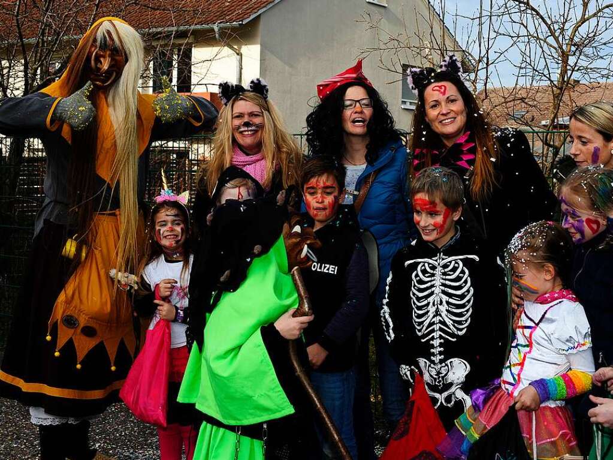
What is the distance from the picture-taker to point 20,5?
5.73 m

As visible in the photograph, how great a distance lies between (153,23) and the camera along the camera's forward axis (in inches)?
312

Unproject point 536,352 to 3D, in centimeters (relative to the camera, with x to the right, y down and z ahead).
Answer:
(88, 47, 271)

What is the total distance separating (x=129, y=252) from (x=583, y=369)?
212 cm

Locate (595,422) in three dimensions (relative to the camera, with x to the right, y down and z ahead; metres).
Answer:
(1.01, 0.67, 2.47)

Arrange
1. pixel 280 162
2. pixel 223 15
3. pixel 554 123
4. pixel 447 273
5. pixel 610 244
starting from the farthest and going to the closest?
pixel 223 15 → pixel 554 123 → pixel 280 162 → pixel 447 273 → pixel 610 244

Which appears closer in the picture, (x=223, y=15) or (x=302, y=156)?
(x=302, y=156)

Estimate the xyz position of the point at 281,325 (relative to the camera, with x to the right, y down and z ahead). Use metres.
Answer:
(-0.09, 0.37, 2.71)

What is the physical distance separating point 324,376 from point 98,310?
1142 millimetres

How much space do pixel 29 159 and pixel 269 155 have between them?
3.12 meters

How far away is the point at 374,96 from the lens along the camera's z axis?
3670 mm

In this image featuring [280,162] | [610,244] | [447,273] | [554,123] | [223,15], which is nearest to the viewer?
[610,244]

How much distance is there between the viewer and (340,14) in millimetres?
18250

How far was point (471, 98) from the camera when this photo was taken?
3.42 meters

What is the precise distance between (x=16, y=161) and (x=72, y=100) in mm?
3137

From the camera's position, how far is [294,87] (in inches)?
669

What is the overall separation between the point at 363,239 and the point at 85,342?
1429mm

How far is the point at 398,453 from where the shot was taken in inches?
121

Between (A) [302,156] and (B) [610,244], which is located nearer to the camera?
(B) [610,244]

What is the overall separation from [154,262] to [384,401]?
135 centimetres

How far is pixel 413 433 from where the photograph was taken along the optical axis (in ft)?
9.90

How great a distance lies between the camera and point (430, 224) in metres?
3.08

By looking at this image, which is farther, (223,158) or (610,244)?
(223,158)
